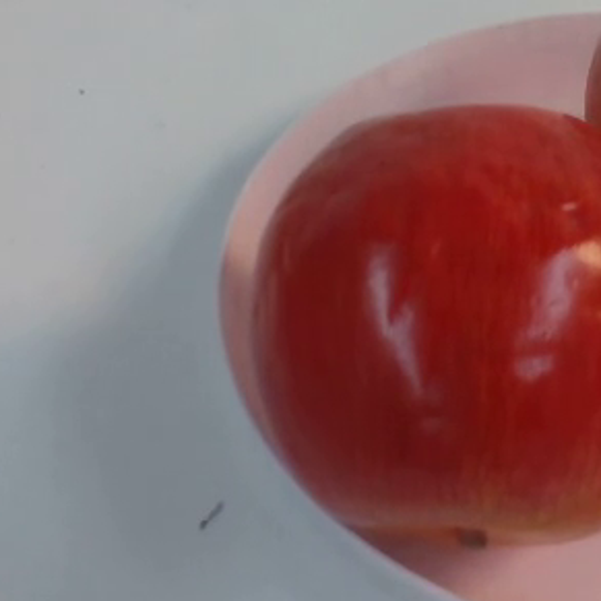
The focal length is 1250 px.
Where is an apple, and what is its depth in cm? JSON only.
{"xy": [480, 310], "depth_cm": 19.1}
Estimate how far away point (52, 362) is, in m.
0.282
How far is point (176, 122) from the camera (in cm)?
34.3
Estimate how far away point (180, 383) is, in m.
0.276
